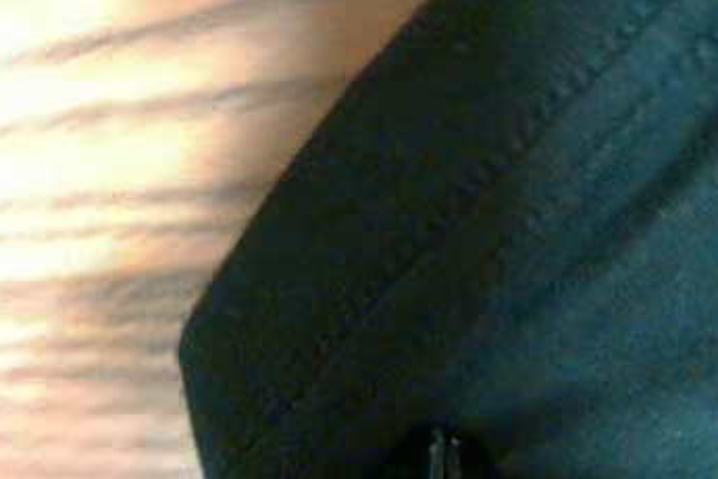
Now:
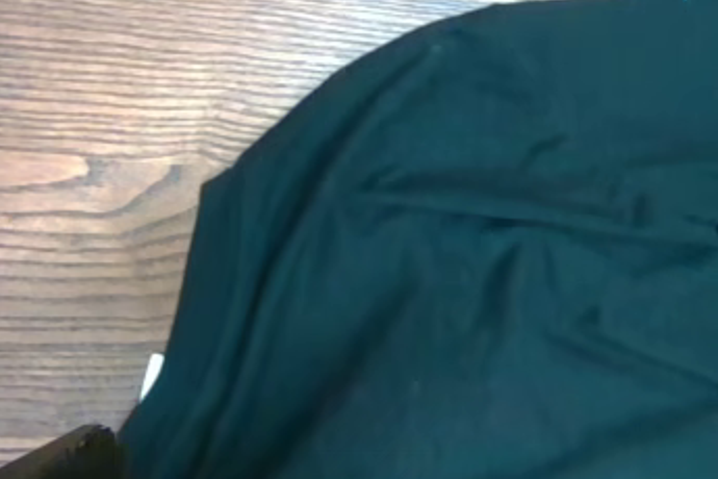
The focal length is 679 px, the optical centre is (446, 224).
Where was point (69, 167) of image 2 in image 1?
out of view
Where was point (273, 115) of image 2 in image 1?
out of view
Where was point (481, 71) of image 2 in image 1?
out of view
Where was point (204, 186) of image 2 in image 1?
out of view
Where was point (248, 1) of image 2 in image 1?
out of view
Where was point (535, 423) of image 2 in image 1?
out of view
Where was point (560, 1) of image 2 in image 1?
out of view
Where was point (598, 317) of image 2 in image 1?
out of view
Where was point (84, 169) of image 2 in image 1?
out of view
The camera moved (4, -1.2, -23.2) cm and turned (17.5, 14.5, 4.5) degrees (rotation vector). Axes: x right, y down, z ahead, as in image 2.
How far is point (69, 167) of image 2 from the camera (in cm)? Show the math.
Same point in image 1: out of view, so can't triangulate
Depth by eye ≈ 29.7 cm
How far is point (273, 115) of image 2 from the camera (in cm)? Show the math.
Same point in image 1: out of view, so can't triangulate
Depth by eye ≈ 31.5 cm
